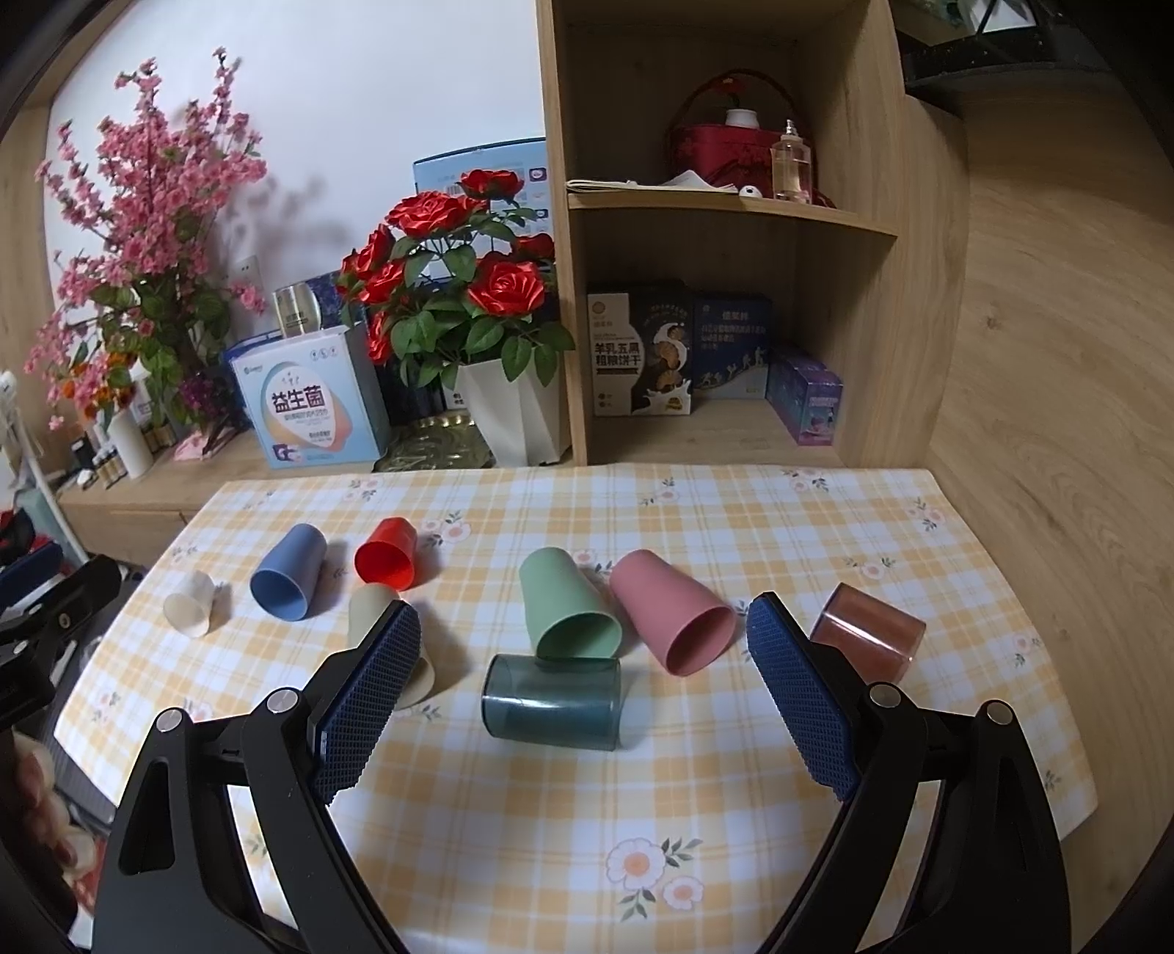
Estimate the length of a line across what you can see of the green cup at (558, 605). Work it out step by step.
Physical size ≈ 6.8 cm
Opposite edges: (525, 610), (610, 599)
Apparent size = √((610 - 525)² + (610 - 599)²) = 86 px
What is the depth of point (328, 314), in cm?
69.1
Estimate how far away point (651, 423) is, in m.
0.760
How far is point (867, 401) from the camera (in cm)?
54.4
